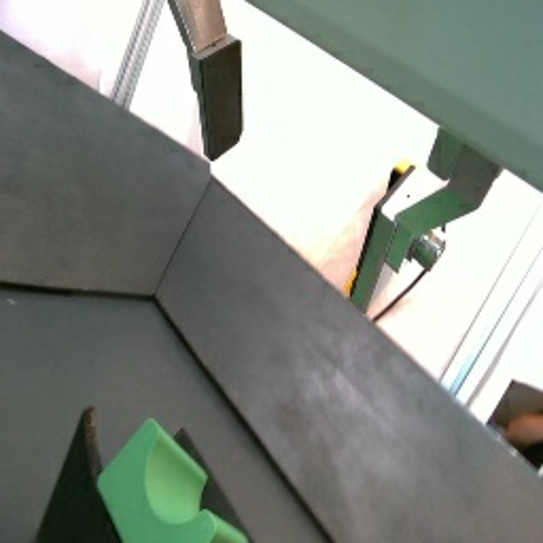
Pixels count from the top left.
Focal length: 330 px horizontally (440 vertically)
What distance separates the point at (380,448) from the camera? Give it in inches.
14.8
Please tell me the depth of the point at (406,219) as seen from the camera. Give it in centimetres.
9.7
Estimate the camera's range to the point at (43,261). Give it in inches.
14.2
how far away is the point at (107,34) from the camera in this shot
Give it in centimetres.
89.6
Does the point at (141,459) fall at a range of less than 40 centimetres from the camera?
yes
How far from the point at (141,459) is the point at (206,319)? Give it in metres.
0.293
